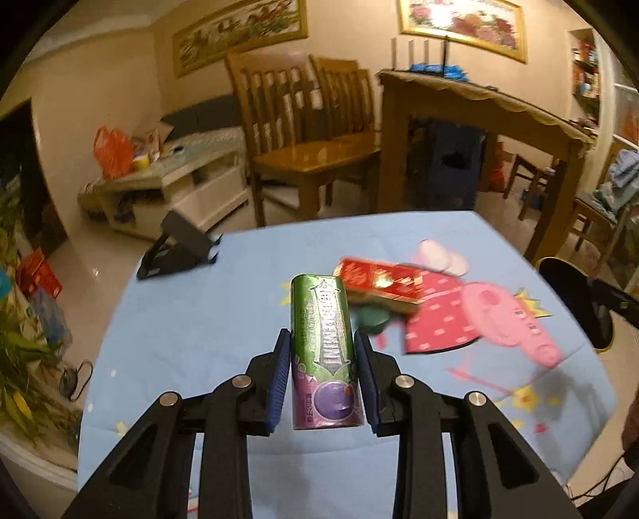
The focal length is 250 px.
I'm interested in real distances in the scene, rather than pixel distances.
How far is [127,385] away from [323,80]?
1382 millimetres

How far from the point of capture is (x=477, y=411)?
0.175 feet

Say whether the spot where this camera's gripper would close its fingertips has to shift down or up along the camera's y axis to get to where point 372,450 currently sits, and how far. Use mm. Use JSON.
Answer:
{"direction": "down", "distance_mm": 95}

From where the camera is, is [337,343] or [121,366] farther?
[121,366]

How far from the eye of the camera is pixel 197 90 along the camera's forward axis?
2.04 metres

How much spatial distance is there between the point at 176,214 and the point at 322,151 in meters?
0.73

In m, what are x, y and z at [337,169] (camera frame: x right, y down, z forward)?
(0.054, -0.348, 0.762)

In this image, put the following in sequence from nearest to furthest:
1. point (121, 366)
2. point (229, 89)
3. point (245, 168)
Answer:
point (121, 366) < point (245, 168) < point (229, 89)

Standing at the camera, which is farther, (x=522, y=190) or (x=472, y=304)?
(x=522, y=190)

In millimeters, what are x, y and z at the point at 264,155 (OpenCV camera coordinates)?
(-239, -500, 920)

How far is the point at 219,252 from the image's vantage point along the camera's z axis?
33.8 centimetres

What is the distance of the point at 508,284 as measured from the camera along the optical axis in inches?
10.17

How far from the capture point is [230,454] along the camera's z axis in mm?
44

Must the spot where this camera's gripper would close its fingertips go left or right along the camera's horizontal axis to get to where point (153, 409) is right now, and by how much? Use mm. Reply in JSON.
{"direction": "left", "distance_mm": 52}

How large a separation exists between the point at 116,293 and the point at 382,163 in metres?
1.40

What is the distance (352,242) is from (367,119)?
1.41 metres

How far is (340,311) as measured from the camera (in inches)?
4.45

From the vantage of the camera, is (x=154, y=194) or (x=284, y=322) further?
(x=154, y=194)

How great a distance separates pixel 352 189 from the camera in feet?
5.24

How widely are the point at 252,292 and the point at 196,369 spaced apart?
0.11 meters

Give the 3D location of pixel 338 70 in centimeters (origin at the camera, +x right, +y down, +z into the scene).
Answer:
(9.6, -114.0, 101.7)

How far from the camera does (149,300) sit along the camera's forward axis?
269 millimetres

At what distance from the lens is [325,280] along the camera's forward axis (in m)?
0.12

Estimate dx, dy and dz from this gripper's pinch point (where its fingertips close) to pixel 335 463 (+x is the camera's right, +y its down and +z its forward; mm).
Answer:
(10, 102, 8)

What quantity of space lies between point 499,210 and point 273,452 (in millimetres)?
1976

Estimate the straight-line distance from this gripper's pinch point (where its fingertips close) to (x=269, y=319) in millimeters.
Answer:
127

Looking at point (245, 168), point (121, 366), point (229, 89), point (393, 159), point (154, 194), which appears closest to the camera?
point (121, 366)
